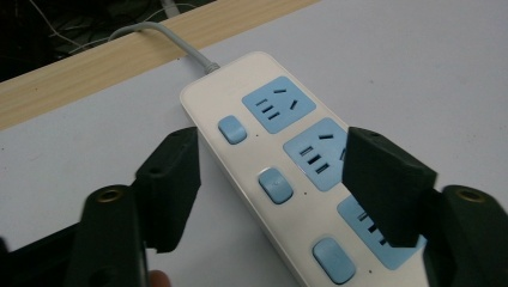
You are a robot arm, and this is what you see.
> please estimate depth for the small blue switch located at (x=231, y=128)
14.9 centimeters.
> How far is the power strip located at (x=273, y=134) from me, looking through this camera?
14.6 centimeters.
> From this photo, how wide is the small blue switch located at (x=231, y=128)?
1.2 centimeters.
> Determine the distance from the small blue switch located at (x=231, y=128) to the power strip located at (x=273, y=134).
2.4 centimeters.
